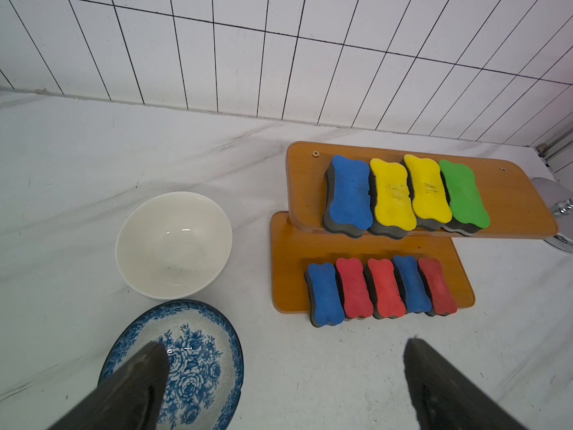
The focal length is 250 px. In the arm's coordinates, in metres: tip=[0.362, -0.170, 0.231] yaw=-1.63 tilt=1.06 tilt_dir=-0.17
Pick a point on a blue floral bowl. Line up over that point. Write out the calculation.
Blue floral bowl: pixel (233, 343)
Spot straight below the gripper: (242, 368)
Error right in the picture ≈ -0.010 m
Error up in the picture ≈ 0.019 m
Picture right, in the arm's axes = (cos(yaw), sin(yaw)) = (cos(-1.63), sin(-1.63)) = (-0.059, -0.998)
Picture up, in the arm's axes = (-sin(yaw), cos(yaw)) = (0.998, -0.059)
Move = error right * picture right + error up * picture up = -0.010 * (-0.059, -0.998) + 0.019 * (0.998, -0.059) = (0.020, 0.009) m
Goal = tip + move = (0.362, -0.170) + (0.020, 0.009) = (0.382, -0.161) m
Length of the move = sqrt(0.020^2 + 0.009^2) = 0.022 m
Lined up already (within 0.02 m)? 0.022 >= 0.02, so no
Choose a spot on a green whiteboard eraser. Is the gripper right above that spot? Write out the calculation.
Green whiteboard eraser: pixel (463, 194)
Spot straight below the gripper: (242, 368)
Error right in the picture ≈ 0.185 m
Error up in the picture ≈ 0.128 m
Picture right, in the arm's axes = (cos(yaw), sin(yaw)) = (cos(-1.63), sin(-1.63)) = (-0.059, -0.998)
Picture up, in the arm's axes = (-sin(yaw), cos(yaw)) = (0.998, -0.059)
Move = error right * picture right + error up * picture up = 0.185 * (-0.059, -0.998) + 0.128 * (0.998, -0.059) = (0.117, -0.192) m
Goal = tip + move = (0.362, -0.170) + (0.117, -0.192) = (0.479, -0.362) m
Length of the move = sqrt(0.117^2 + (-0.192)^2) = 0.225 m
Lined up (within 0.02 m)? 0.225 >= 0.02, so no
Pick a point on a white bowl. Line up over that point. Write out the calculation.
White bowl: pixel (141, 224)
Spot straight below the gripper: (242, 368)
Error right in the picture ≈ -0.125 m
Error up in the picture ≈ 0.132 m
Picture right, in the arm's axes = (cos(yaw), sin(yaw)) = (cos(-1.63), sin(-1.63)) = (-0.059, -0.998)
Picture up, in the arm's axes = (-sin(yaw), cos(yaw)) = (0.998, -0.059)
Move = error right * picture right + error up * picture up = -0.125 * (-0.059, -0.998) + 0.132 * (0.998, -0.059) = (0.139, 0.117) m
Goal = tip + move = (0.362, -0.170) + (0.139, 0.117) = (0.501, -0.053) m
Length of the move = sqrt(0.139^2 + 0.117^2) = 0.182 m
Lined up already (within 0.02 m)? 0.182 >= 0.02, so no
